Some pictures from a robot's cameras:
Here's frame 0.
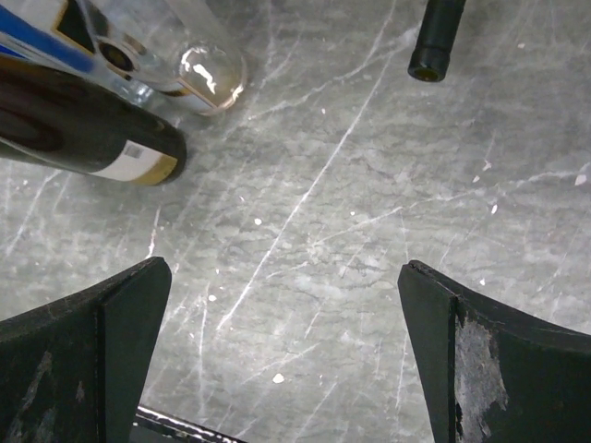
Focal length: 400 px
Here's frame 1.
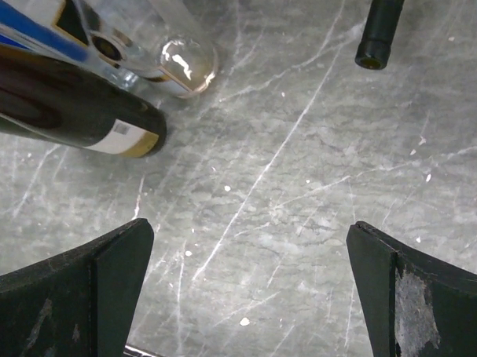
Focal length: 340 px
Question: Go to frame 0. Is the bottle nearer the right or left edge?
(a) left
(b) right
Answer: a

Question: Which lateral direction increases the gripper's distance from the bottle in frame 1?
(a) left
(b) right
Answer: b

